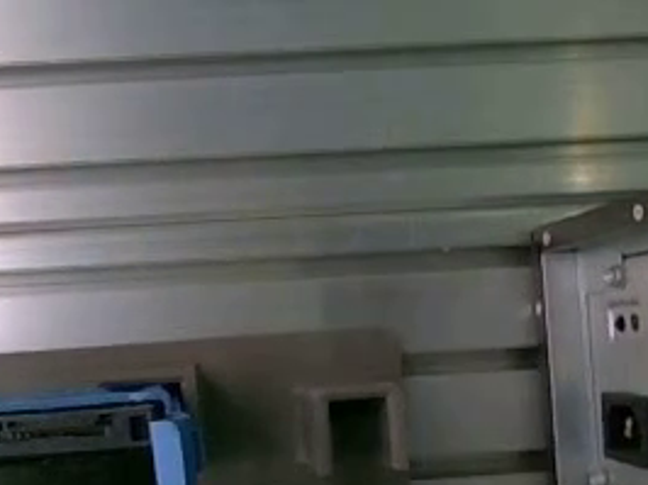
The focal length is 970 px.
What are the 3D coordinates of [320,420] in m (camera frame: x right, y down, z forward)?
(-0.002, 0.060, 0.323)

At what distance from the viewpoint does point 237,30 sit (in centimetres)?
37.8

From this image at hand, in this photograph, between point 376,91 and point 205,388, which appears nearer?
point 205,388

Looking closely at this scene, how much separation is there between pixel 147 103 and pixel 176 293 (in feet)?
0.243

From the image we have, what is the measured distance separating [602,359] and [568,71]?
0.114 meters

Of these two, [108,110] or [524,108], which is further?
[524,108]

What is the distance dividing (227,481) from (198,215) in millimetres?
101

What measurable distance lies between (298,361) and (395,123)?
0.328 feet

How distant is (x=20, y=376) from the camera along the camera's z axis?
1.134 ft

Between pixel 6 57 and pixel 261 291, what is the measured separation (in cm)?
13.3

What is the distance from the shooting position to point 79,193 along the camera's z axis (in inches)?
14.25

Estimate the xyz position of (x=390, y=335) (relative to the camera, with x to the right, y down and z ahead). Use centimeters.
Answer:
(2.4, 3.5, 36.9)

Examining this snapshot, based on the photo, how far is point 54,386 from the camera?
346mm

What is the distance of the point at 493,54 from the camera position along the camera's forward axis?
394 millimetres

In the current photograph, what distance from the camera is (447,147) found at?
387mm

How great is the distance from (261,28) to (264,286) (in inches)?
3.94

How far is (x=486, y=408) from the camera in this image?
0.377m

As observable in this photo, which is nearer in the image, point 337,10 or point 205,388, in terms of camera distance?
point 205,388

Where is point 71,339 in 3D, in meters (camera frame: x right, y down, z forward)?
(-0.095, 0.037, 0.355)

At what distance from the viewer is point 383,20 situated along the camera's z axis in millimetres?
388

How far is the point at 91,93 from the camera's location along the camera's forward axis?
0.366m
